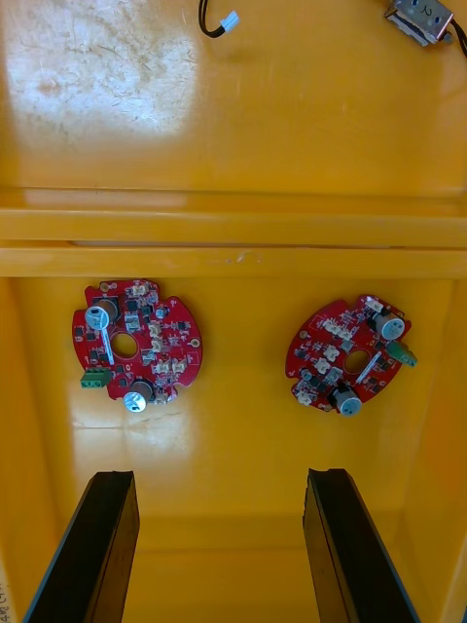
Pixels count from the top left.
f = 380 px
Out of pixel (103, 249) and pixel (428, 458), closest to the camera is pixel (103, 249).
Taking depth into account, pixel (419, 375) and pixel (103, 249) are 244 mm apart.
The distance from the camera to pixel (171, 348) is 256 mm.
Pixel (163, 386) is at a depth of 268 mm.
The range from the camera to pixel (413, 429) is 304 mm.
